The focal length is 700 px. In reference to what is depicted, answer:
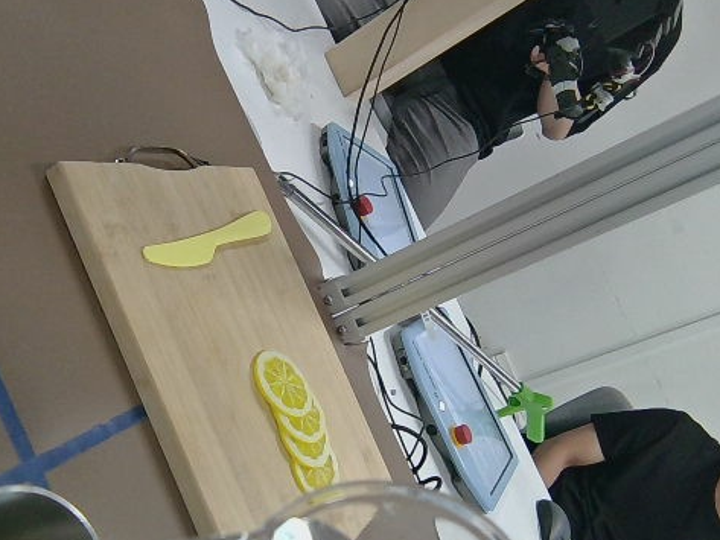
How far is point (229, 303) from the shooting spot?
54.1 cm

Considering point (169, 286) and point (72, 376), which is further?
point (169, 286)

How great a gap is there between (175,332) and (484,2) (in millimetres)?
952

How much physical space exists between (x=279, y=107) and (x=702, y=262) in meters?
1.775

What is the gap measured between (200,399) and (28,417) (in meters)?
0.122

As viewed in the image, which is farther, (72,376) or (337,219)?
(337,219)

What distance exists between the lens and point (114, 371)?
436 millimetres

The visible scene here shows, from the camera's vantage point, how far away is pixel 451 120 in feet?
5.273

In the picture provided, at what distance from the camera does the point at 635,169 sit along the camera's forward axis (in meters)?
0.577

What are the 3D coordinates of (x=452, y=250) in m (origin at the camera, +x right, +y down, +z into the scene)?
(0.082, -0.017, 0.637)

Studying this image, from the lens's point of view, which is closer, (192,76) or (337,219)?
(192,76)

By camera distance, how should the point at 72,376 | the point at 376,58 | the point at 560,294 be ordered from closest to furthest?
the point at 72,376
the point at 376,58
the point at 560,294

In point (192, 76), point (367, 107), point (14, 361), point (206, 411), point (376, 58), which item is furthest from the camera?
point (367, 107)

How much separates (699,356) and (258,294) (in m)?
2.184

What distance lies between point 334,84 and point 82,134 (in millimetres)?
851

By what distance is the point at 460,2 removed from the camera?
4.049 ft

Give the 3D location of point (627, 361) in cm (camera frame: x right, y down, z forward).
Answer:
(91.7, 31.5, 247.1)

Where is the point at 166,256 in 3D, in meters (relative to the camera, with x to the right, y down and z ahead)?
(-0.138, -0.010, 0.497)

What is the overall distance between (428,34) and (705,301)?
156.7cm

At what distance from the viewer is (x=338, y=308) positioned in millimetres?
686

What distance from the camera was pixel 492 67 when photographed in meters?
1.578

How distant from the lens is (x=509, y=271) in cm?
62.1

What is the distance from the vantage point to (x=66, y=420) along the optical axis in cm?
39.0
